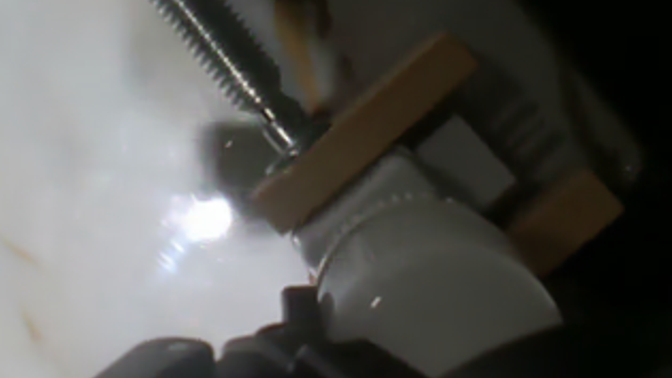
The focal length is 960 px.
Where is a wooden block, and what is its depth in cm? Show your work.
Position in the image: (432, 75)
Edges: (264, 219), (464, 45)
Size in the image = sqrt((464 - 264)^2 + (219 - 45)^2) = 265 px
Actual size ≈ 7.6 cm
Distance from the camera = focal length * actual size / size in the image = 960 * 7.6 / 265 = 27.5 cm
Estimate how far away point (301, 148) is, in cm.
28.2
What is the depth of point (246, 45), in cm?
29.9
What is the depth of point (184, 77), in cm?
30.2
